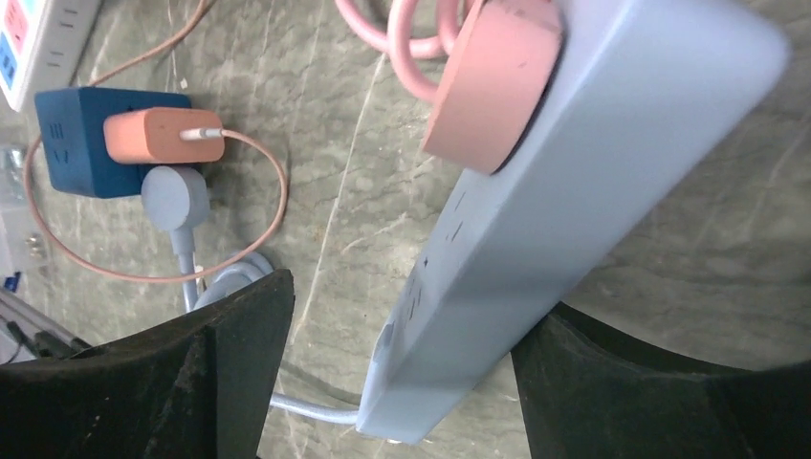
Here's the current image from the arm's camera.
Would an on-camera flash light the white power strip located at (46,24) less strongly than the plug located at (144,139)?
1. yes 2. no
1.
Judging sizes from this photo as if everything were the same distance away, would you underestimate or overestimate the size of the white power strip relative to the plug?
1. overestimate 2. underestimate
2.
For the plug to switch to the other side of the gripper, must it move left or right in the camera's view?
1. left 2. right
2.
